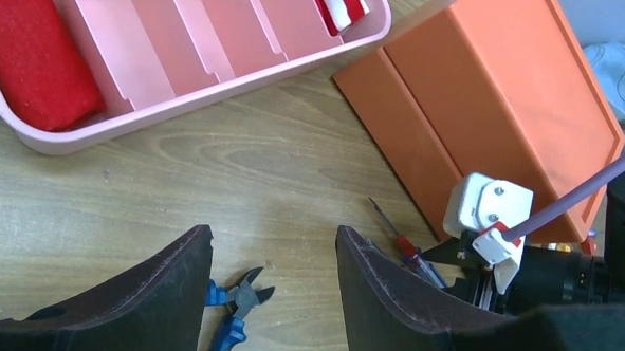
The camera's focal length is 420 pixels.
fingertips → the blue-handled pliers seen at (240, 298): 18.9 centimetres
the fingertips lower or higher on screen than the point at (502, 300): Higher
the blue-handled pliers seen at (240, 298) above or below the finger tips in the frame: Below
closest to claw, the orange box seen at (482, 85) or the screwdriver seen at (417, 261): The orange box
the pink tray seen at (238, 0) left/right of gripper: Left
